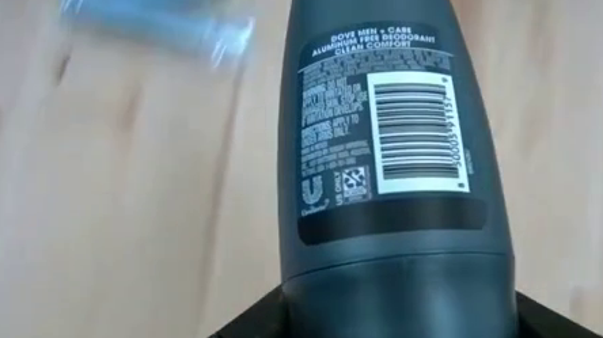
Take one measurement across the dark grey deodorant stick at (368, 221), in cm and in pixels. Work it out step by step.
True span ≈ 4.2 cm
Edge pixels: (281, 227), (507, 214)
Span in the image = sqrt((507 - 281)^2 + (227 - 214)^2) = 226 px
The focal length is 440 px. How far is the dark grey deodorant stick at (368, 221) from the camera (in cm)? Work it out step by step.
Distance = focal length * true span / span in the image = 440 * 4.2 / 226 = 8.2 cm
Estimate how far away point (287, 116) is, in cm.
8.5
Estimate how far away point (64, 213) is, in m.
0.190
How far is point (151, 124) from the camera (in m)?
0.203
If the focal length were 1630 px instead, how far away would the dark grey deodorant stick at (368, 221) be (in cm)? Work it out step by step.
Distance = focal length * true span / span in the image = 1630 * 4.2 / 226 = 30.3 cm
